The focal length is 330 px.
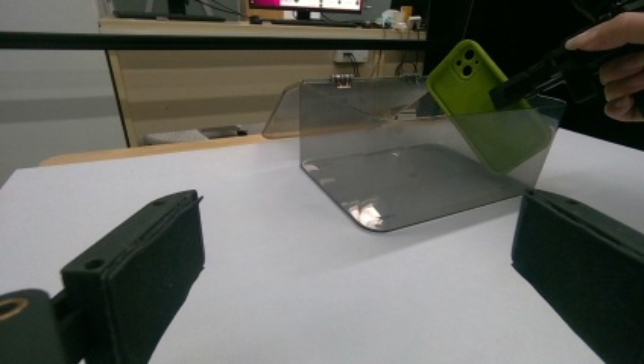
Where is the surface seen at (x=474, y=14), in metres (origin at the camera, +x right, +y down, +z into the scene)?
(0.631, -0.697, 1.357)

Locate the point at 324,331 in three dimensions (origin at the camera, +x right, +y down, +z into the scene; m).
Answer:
(0.001, 0.085, 0.188)

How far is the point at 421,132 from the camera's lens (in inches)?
9.72

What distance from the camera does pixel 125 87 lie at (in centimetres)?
122.3

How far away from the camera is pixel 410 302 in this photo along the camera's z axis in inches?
8.27

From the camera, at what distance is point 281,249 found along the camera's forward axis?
9.93 inches

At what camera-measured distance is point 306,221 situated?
0.29 m

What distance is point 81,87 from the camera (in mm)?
1136

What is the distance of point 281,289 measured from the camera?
0.706 ft

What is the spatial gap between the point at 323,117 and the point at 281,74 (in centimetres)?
125.0

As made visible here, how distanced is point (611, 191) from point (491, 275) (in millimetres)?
249

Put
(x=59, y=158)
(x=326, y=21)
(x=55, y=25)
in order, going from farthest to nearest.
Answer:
(x=326, y=21)
(x=55, y=25)
(x=59, y=158)

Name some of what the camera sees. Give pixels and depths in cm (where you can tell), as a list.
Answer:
- clear plastic box [395,159]
- lime-green phone case [486,103]: 37.5 cm

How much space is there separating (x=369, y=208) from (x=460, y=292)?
91 millimetres

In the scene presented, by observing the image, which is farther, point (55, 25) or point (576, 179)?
point (55, 25)

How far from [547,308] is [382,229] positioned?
0.403 ft

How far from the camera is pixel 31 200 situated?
29.7 centimetres

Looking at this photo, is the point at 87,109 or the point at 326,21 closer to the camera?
the point at 87,109
